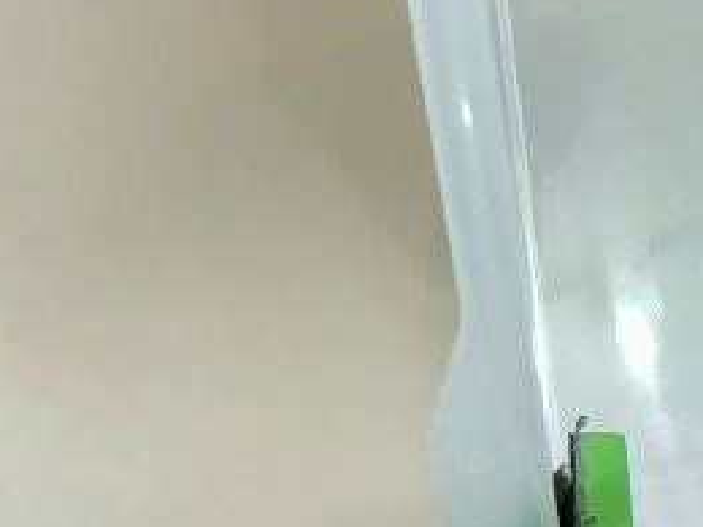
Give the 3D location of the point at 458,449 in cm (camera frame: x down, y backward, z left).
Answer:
(2.3, -11.7, -1.2)

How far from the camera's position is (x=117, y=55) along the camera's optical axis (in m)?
0.242

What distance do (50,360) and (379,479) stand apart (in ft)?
0.365

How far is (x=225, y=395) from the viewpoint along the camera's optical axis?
297 millimetres

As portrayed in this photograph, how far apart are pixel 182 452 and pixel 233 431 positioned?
0.024 meters

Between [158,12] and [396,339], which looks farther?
[396,339]

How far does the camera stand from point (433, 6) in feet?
0.345

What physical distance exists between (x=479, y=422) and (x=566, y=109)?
80 mm

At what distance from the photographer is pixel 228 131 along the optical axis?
247 mm

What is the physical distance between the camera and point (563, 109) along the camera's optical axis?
0.577ft

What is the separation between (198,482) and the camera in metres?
0.322

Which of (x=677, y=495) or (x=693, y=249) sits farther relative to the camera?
(x=677, y=495)

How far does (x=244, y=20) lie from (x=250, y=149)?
0.035 meters

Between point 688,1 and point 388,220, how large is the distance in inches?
4.16

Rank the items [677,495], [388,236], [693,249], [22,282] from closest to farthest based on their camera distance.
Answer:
1. [693,249]
2. [677,495]
3. [388,236]
4. [22,282]

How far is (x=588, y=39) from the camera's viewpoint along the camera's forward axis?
0.169m

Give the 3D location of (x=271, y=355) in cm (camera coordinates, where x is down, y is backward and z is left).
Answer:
(2.7, -28.5, 2.4)

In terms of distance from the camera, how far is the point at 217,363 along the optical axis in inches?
11.45

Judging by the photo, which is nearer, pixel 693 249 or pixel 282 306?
pixel 693 249

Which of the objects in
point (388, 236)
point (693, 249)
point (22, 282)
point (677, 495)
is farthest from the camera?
point (22, 282)

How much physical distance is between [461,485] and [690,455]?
0.120m

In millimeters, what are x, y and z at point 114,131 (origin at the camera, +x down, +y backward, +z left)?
(-34, -254, 63)

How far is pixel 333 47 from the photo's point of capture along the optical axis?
0.748ft
